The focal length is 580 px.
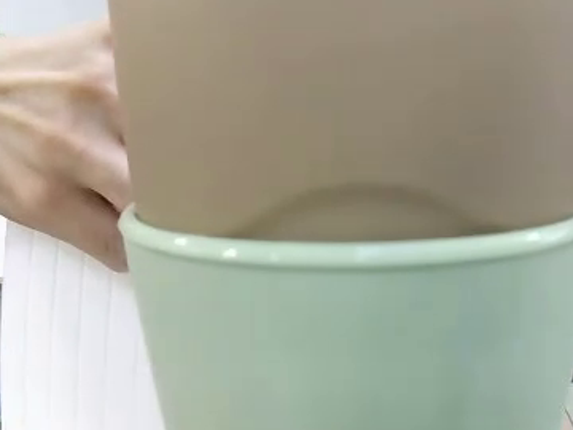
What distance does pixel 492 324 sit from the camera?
65 mm

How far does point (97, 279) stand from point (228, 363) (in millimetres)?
164

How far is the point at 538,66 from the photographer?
0.062m

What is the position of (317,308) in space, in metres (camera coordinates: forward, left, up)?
(0.063, -0.003, -0.010)

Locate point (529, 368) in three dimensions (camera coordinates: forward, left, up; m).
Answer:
(0.070, -0.032, -0.020)

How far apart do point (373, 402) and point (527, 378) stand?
0.073ft

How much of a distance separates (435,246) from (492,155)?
0.041 ft

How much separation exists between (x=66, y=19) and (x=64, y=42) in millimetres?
2360

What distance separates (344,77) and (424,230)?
1.9cm

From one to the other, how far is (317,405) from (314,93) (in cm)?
3.7

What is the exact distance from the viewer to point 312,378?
6.6 cm

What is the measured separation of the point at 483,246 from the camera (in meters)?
0.062

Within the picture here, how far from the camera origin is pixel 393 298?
0.062 m

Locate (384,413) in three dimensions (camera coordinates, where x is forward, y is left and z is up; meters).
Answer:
(0.066, -0.012, -0.024)

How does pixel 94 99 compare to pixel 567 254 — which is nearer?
pixel 567 254

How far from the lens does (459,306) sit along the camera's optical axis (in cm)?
6.3

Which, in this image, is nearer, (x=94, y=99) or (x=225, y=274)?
(x=225, y=274)

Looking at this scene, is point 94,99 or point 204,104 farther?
point 94,99

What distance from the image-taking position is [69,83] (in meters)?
0.197

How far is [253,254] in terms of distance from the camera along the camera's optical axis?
0.213 feet

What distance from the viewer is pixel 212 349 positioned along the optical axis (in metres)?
0.071
